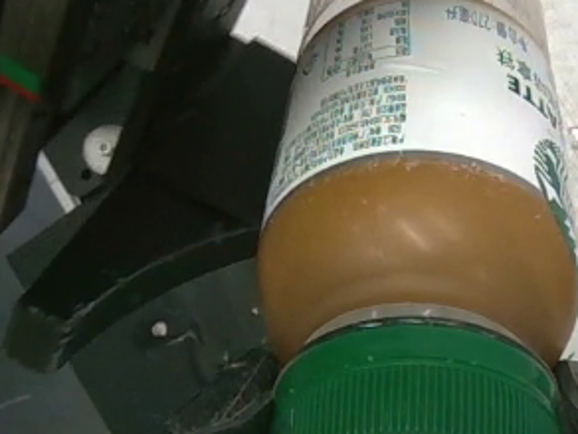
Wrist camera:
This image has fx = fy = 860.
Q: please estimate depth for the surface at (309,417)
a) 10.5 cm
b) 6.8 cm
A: a
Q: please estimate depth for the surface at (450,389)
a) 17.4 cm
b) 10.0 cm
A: b
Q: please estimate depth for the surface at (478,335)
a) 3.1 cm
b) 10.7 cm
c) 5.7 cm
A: b
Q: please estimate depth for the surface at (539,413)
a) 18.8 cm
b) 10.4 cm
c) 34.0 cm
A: b
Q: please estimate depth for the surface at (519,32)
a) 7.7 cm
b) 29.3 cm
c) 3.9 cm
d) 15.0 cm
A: d
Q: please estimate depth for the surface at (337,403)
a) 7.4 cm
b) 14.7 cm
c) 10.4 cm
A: c
